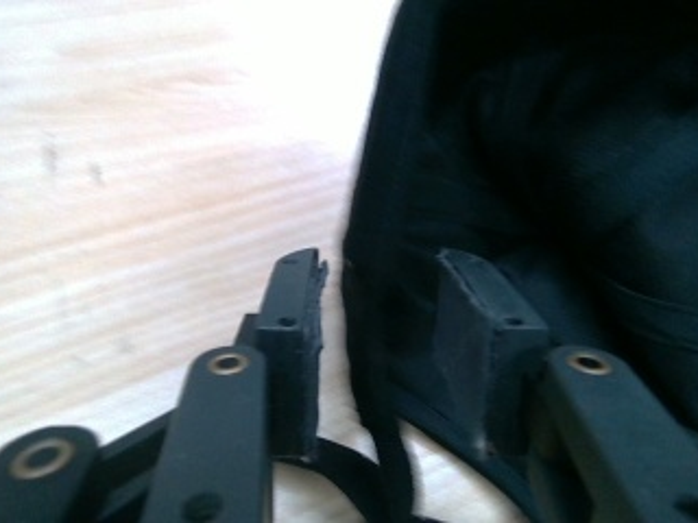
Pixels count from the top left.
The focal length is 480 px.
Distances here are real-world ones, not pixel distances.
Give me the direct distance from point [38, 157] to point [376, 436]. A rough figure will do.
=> Around 21 centimeters
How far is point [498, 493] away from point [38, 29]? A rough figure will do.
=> Around 37 centimeters
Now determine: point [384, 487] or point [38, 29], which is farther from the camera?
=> Point [38, 29]
